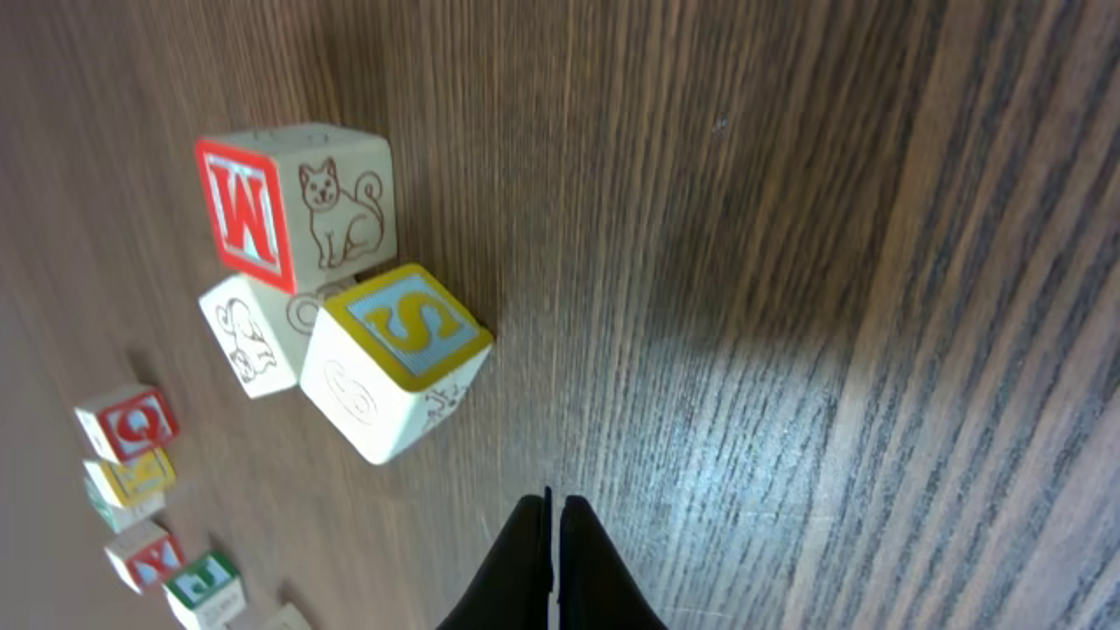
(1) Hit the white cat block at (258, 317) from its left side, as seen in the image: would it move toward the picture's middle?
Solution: Yes.
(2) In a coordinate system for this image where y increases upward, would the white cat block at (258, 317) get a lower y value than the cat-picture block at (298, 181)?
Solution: Yes.
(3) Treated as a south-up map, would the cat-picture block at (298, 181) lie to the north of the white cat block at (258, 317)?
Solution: No.
